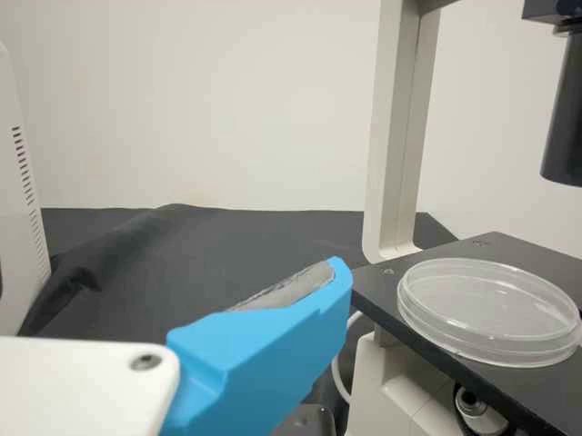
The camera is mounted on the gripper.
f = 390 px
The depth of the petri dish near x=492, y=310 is 8 inches.
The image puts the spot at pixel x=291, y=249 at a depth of 31 inches.
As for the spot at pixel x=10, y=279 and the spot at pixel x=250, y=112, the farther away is the spot at pixel x=250, y=112.
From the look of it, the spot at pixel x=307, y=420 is 9 inches from the camera.
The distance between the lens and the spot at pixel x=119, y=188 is 40 inches.
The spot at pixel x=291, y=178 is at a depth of 38 inches.
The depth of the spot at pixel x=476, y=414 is 8 inches.
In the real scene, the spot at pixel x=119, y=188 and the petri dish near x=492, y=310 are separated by 38 inches, point to point.
